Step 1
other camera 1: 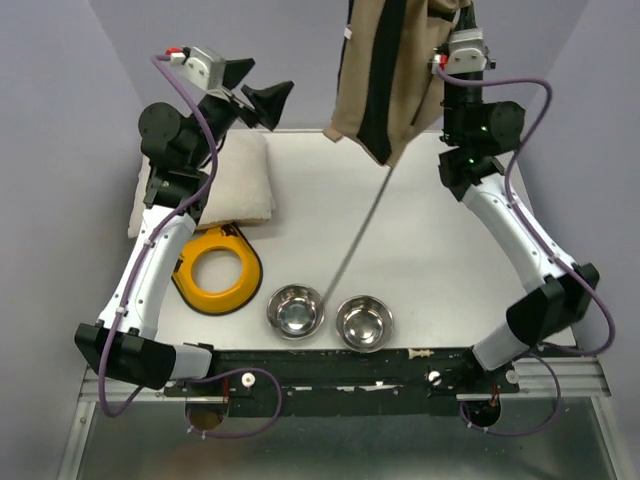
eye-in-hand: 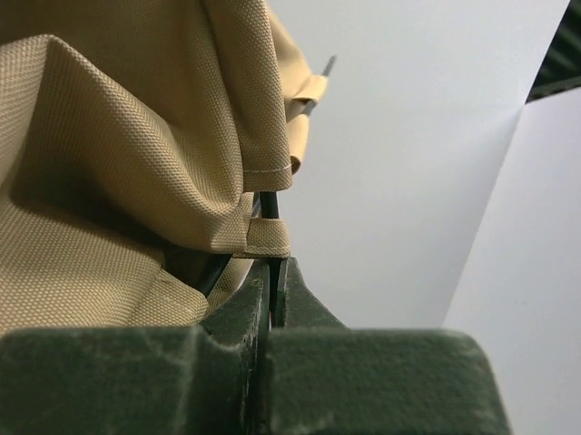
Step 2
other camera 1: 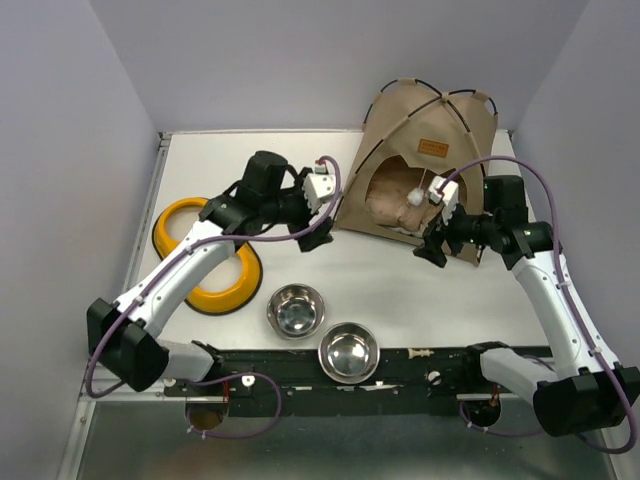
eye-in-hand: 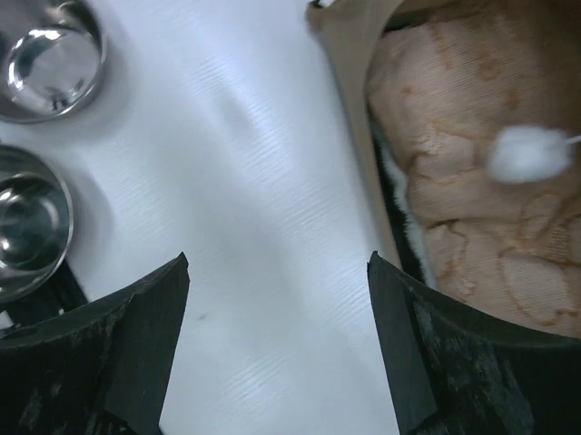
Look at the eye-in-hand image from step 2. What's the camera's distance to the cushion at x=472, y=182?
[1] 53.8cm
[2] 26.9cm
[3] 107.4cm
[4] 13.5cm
2
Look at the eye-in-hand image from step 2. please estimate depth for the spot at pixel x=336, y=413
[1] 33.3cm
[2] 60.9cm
1
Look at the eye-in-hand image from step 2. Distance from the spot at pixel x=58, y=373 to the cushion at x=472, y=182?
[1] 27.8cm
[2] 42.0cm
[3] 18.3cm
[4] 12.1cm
1
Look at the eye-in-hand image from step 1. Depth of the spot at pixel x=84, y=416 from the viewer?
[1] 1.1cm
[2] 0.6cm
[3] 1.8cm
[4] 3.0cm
4
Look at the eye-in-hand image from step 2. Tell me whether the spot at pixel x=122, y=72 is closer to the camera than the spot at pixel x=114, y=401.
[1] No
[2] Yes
1
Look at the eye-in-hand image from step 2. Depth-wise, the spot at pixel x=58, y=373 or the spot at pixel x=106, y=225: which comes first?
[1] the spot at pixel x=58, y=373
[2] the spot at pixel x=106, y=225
1
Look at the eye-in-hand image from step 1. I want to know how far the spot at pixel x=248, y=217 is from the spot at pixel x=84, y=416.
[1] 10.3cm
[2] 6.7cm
1
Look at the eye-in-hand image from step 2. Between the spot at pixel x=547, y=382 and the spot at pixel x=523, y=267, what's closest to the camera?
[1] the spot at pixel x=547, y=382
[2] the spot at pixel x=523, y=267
1
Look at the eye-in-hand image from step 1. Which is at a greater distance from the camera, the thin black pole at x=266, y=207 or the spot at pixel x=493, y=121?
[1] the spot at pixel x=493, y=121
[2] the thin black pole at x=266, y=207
1
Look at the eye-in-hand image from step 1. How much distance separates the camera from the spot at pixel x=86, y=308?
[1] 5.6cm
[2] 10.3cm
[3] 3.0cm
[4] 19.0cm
2
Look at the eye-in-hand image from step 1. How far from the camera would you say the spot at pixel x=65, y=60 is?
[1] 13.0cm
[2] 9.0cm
2
